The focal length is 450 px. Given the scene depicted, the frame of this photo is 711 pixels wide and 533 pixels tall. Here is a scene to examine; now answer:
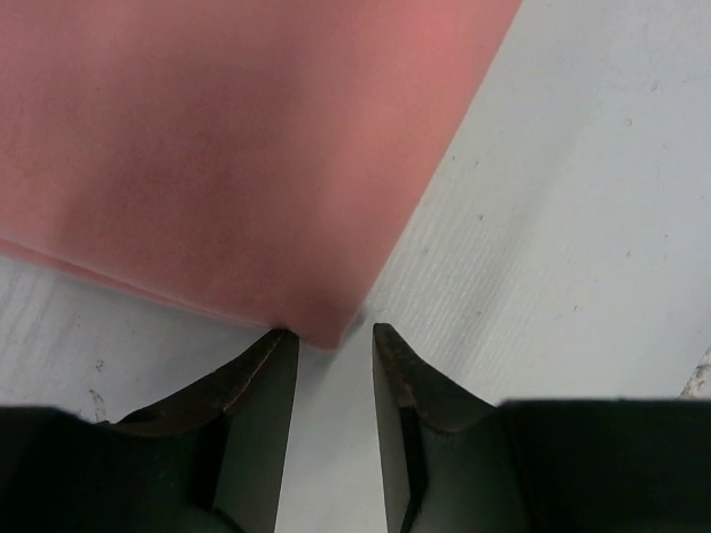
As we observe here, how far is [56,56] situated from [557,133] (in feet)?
0.522

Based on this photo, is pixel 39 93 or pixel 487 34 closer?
pixel 39 93

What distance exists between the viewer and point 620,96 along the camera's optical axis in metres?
0.175

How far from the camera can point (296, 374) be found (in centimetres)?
15.7

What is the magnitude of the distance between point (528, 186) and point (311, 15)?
9.9 centimetres

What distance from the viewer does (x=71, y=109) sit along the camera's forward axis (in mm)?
108

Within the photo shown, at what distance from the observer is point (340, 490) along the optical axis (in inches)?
7.06

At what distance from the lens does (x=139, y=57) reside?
0.360ft

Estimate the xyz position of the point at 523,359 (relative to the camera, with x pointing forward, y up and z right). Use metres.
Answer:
(0.198, -0.041, 0.075)

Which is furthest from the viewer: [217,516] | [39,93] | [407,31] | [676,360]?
[676,360]

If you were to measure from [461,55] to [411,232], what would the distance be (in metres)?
0.058

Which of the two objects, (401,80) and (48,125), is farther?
(401,80)

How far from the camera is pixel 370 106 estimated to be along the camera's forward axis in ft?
0.442

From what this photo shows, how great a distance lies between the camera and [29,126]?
10.5 centimetres

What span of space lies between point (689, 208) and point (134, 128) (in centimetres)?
23.6

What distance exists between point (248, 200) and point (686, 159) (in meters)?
0.195

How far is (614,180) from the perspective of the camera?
0.614 feet

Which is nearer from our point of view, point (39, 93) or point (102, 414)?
point (39, 93)

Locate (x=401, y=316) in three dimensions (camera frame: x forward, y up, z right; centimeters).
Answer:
(16.6, -1.9, 1.7)

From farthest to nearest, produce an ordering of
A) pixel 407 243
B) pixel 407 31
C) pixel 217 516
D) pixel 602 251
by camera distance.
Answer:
pixel 602 251
pixel 407 243
pixel 407 31
pixel 217 516

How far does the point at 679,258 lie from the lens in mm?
221

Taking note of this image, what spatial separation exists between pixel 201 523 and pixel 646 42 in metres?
0.211

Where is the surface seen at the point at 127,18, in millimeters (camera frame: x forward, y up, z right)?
(107, 59, -54)
